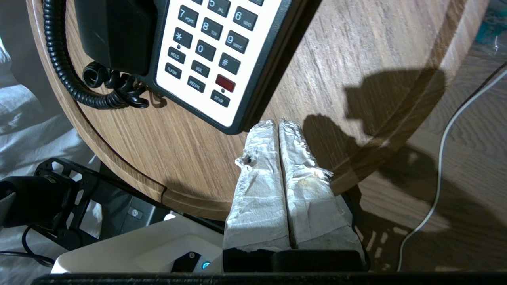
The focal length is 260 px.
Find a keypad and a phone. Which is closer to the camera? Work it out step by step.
Keypad: at (245, 18), depth ≈ 15.4 cm
Phone: at (204, 50), depth ≈ 17.4 cm
Compare the depths: 15.4 < 17.4
Closer: keypad
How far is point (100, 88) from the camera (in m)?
0.267
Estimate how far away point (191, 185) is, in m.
0.255
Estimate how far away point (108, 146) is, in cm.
28.4
